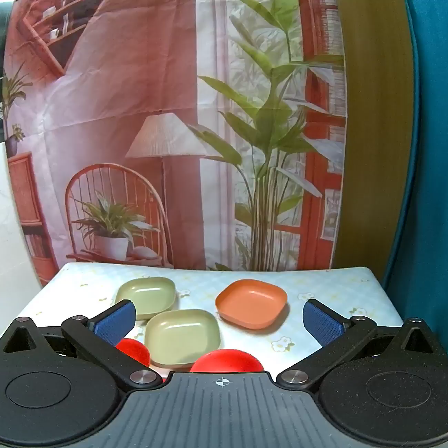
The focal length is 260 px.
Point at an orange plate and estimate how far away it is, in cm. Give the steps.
Pixel: (251, 304)
Opposite edges: (220, 293), (279, 312)
Apparent size = √((279 − 220)² + (312 − 293)²) = 62 px
Physical size ≈ 13.9 cm
Depth = focal length × physical size ÷ apparent size = 260 × 13.9 ÷ 62 = 58.3 cm
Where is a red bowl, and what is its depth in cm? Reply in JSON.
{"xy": [224, 359], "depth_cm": 37.9}
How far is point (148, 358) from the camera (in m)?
0.386
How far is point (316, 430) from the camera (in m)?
0.039
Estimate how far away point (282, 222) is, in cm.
69.1
